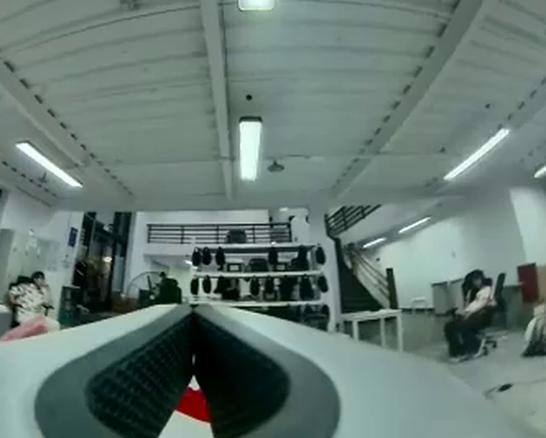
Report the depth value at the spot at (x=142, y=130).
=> About 2.5 meters.
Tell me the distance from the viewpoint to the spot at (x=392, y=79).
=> About 2.2 meters.
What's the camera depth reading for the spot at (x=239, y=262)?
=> About 3.8 meters.
